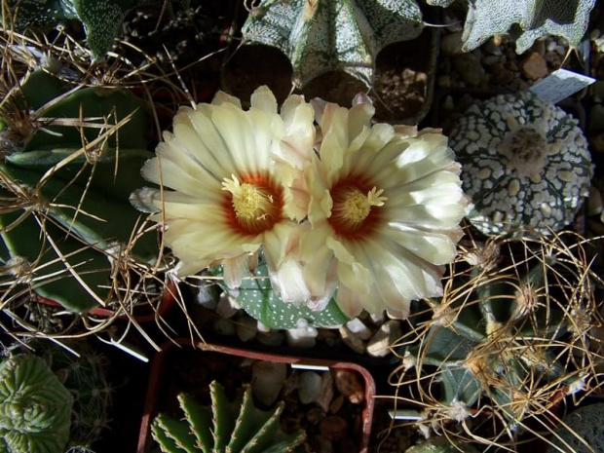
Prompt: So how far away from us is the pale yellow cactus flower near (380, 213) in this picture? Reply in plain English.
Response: The pale yellow cactus flower near (380, 213) lies at roughly 276 mm from the camera.

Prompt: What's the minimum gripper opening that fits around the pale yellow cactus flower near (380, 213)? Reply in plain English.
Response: The breadth of the pale yellow cactus flower near (380, 213) is about 57 mm.

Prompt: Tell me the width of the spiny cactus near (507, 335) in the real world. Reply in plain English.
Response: The spiny cactus near (507, 335) measures 76 mm across.

